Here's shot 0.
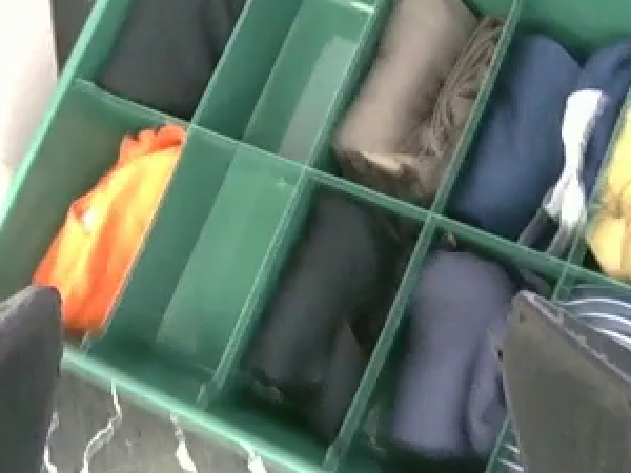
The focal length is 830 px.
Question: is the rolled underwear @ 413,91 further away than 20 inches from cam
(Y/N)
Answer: N.

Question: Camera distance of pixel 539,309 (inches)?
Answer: 5.2 inches.

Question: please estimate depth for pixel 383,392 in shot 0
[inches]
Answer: 14.7 inches.

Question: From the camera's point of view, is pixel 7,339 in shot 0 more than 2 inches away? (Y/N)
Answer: Y.

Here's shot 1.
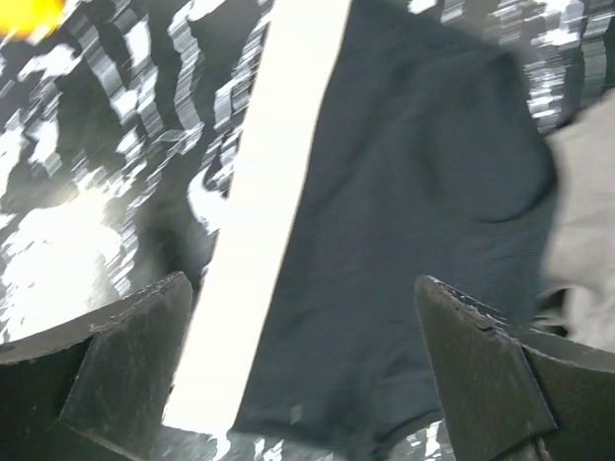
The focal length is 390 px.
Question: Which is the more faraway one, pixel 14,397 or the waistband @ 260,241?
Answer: The waistband @ 260,241.

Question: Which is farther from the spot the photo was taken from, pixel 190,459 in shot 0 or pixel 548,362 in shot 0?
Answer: Pixel 190,459 in shot 0.

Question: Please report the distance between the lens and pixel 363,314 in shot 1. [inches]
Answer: 9.7 inches.

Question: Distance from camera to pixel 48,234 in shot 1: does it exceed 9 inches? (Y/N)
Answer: N.

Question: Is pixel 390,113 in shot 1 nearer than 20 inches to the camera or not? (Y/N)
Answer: Y.

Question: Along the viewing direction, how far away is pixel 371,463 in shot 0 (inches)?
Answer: 14.2 inches.

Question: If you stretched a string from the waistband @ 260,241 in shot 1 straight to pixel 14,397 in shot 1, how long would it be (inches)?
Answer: 6.5 inches.

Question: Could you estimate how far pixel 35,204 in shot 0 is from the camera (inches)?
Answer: 15.1 inches.

